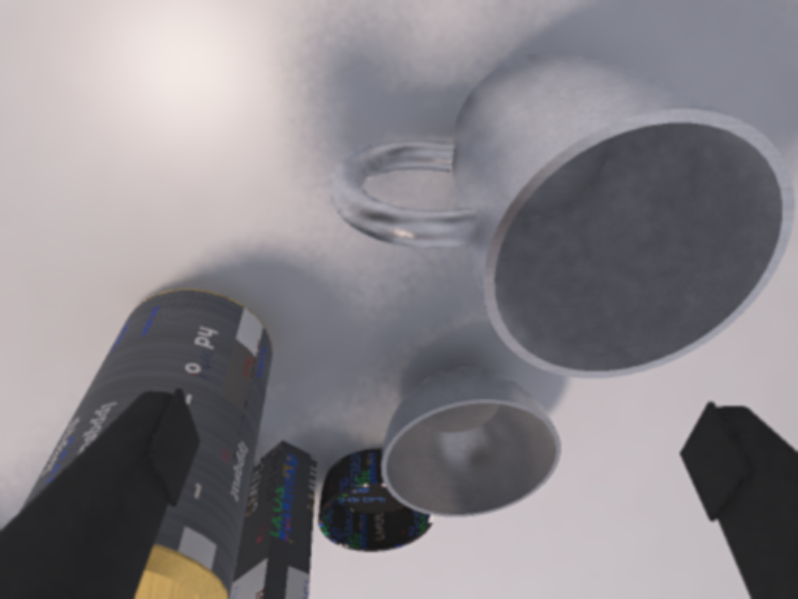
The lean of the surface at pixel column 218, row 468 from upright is 0 degrees.
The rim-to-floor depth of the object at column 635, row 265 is 86 millimeters.
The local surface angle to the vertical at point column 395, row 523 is 7 degrees.
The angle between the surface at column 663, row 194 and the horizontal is 86 degrees.
